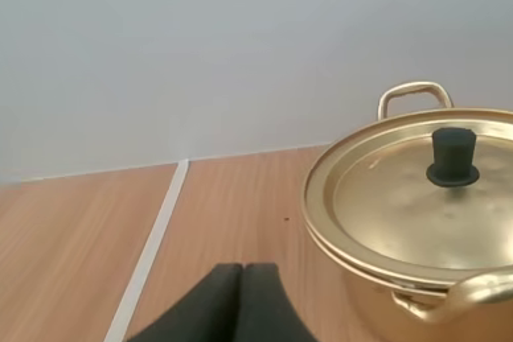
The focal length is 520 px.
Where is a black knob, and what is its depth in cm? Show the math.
Pixel: (454, 155)
Opposite edges: (452, 127), (452, 186)
Apparent size = 186 - 127 = 59 px
Real size ≈ 3.2 cm
Distance from the camera = focal length · real size / apparent size = 520 · 3.2 / 59 = 28.2 cm
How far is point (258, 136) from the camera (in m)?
0.503
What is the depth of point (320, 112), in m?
0.489
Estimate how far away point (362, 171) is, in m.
0.316
